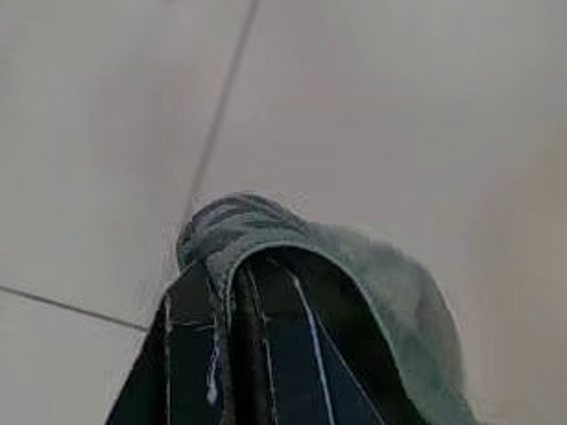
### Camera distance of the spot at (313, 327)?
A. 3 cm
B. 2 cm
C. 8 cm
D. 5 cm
C.

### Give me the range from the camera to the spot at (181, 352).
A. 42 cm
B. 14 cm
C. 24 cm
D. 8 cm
D.

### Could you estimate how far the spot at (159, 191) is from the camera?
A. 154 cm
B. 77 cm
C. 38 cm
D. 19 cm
B.

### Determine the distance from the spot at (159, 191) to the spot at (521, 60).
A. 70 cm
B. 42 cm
B.

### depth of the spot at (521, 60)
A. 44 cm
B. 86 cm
B.

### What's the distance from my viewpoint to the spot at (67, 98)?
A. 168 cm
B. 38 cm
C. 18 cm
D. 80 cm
D.

